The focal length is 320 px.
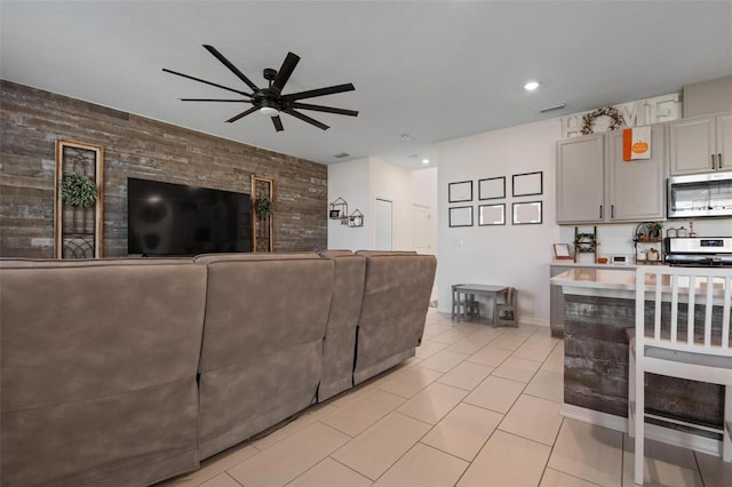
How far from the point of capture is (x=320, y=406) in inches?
79.7

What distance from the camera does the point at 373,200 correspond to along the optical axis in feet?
20.1

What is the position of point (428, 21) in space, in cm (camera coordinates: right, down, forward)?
(47, -169, 241)

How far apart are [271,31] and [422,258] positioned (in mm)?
2205

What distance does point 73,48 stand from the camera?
276 cm

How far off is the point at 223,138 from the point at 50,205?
2.32 meters

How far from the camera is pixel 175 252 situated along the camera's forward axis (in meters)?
4.32

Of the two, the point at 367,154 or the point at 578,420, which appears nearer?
the point at 578,420

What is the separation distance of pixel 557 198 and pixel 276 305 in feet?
12.5

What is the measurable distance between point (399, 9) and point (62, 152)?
394cm

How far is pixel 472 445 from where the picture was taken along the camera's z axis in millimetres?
1633

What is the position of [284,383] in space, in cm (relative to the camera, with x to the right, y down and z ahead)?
(-44, 76, 171)

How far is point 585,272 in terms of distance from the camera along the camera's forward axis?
232 cm

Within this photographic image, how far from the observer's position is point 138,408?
1191 millimetres

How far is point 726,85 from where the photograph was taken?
10.2 ft

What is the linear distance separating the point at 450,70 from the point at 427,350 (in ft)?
9.06

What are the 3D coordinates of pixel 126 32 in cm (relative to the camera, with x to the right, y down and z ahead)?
(-193, -170, 254)

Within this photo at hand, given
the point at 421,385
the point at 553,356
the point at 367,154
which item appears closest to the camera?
the point at 421,385

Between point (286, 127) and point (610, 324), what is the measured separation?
4.34 meters

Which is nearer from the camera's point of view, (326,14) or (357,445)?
(357,445)

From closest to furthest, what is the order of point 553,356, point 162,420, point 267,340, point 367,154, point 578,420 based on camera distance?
point 162,420
point 267,340
point 578,420
point 553,356
point 367,154

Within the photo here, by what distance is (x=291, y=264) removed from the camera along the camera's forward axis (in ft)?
5.21

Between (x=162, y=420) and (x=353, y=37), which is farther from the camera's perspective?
(x=353, y=37)
